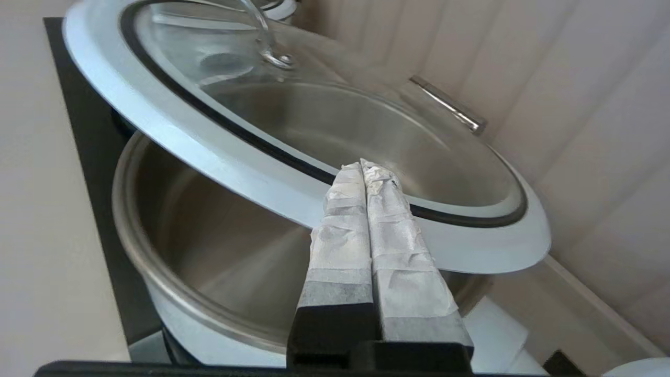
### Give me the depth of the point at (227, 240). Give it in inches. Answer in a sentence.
The estimated depth of the point at (227, 240) from the camera is 13.5in.

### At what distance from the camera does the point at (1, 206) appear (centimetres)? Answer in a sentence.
Along the camera's viewing axis, the point at (1, 206) is 33.4cm out.

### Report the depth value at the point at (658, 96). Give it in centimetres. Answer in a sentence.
The distance between the lens and the point at (658, 96) is 28.5cm.

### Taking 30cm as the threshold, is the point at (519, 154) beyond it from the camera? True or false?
True

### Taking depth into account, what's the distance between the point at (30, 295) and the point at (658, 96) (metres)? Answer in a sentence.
distance from the point at (30, 295) to the point at (658, 96) is roughly 0.564m

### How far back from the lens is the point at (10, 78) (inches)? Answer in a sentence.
The point at (10, 78) has a depth from the camera of 19.1in.

